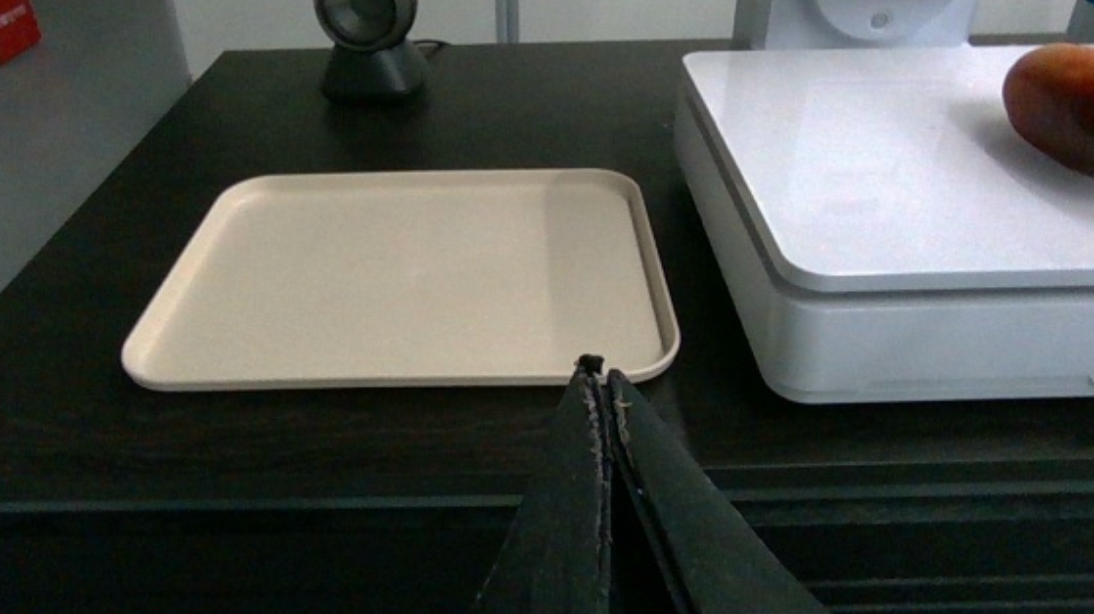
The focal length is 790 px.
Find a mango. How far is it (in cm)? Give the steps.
Location: (1075, 112)
Edge pixels: (1067, 43), (1067, 167)
Size in the image = 167 - 43 = 124 px
True size ≈ 6.7 cm
Depth = focal length · true size / size in the image = 790 · 6.7 / 124 = 42.7 cm
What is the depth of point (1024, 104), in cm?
42.6
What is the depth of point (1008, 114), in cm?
44.3
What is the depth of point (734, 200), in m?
0.432
